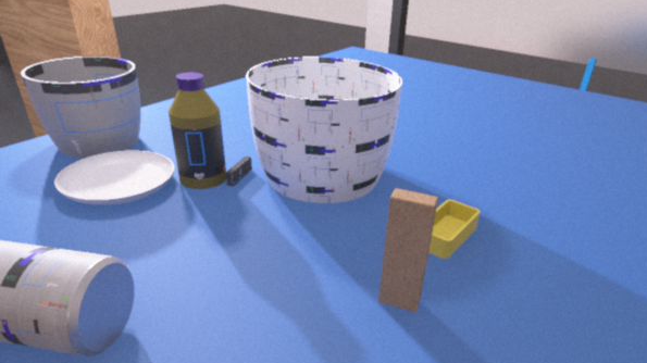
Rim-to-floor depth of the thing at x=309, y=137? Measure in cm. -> 12.8
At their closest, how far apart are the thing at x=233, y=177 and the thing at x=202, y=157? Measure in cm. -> 0.8
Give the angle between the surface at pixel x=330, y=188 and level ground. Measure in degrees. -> 75
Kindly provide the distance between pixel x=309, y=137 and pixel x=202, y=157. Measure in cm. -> 14.5
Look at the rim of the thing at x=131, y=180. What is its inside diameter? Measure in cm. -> 13.1
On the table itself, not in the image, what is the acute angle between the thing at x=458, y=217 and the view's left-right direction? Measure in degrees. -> 51
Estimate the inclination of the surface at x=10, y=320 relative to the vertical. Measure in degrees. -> 17
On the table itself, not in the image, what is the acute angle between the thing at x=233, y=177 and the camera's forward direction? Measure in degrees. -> 18
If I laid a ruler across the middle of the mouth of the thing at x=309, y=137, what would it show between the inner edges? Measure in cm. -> 18.2
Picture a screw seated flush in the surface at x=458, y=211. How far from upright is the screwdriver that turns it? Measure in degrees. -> 89
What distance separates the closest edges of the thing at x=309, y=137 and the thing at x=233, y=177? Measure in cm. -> 1.6
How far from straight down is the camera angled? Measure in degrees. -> 62
